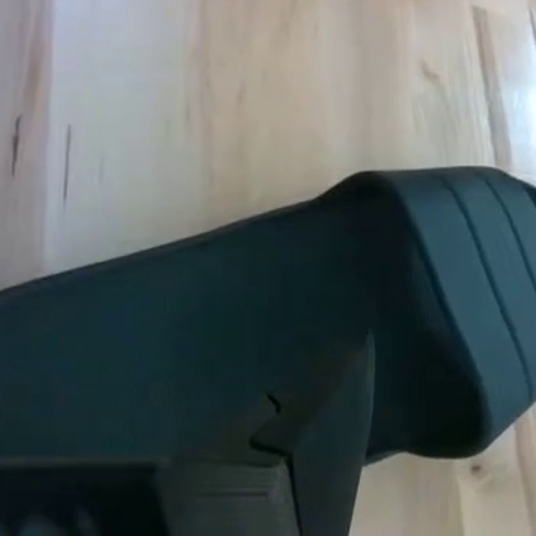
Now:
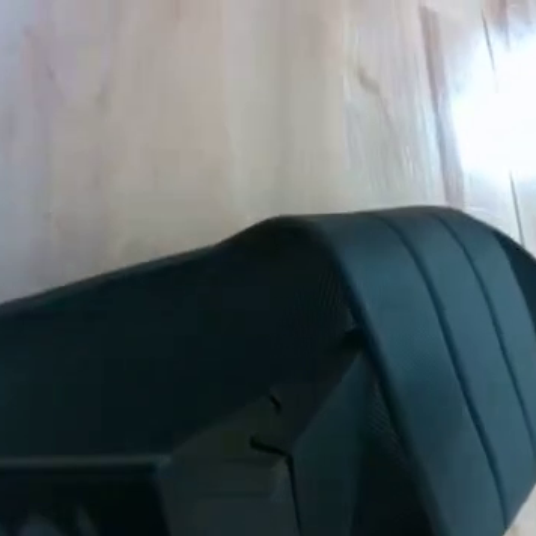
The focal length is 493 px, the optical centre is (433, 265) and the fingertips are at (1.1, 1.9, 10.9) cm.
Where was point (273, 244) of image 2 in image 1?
[357, 198]
